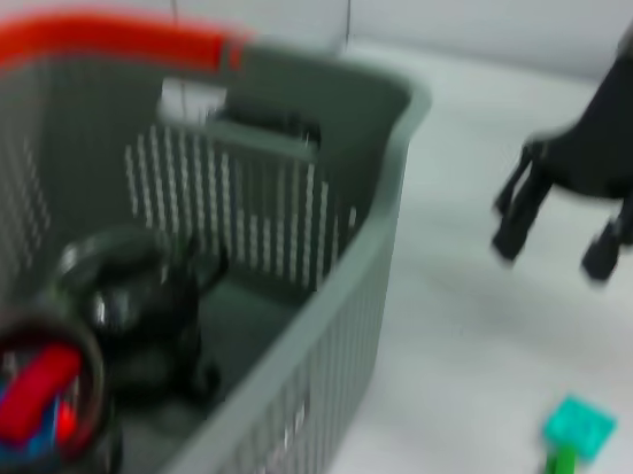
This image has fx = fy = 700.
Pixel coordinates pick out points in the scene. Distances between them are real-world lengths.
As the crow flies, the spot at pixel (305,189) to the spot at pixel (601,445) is 22 cm.
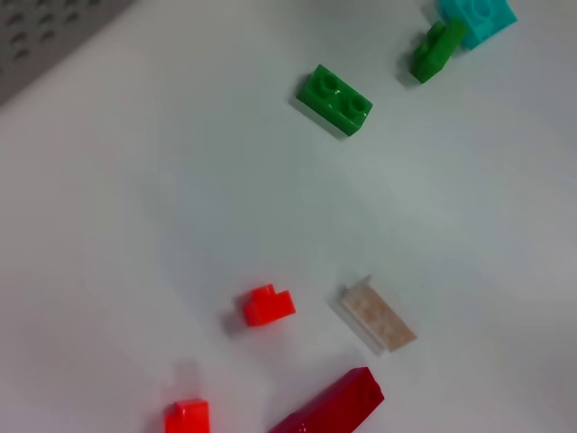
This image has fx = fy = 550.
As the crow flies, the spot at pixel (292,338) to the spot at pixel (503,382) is 11 cm.
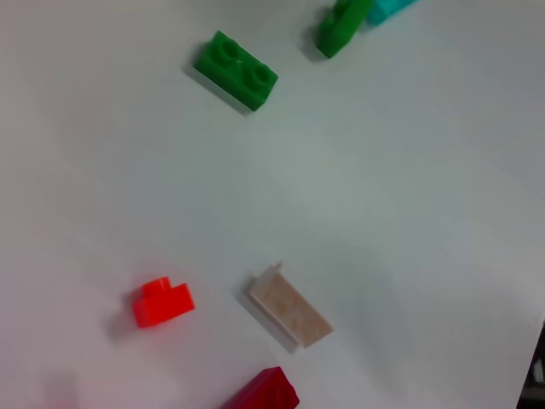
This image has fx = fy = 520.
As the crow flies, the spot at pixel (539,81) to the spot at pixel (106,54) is 26 cm.
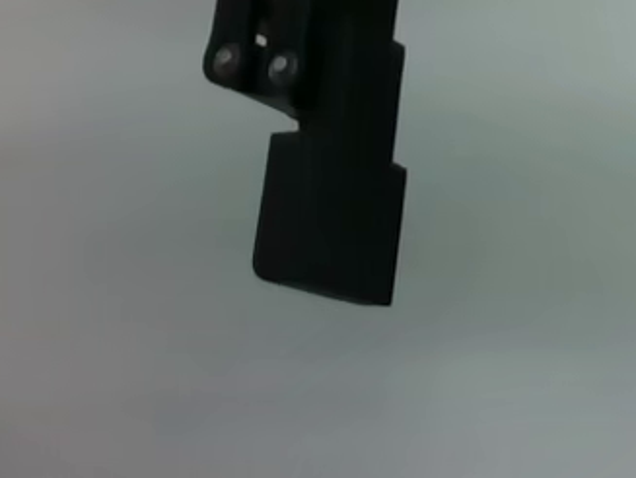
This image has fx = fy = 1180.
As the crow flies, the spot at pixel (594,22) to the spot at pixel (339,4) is 17 cm.
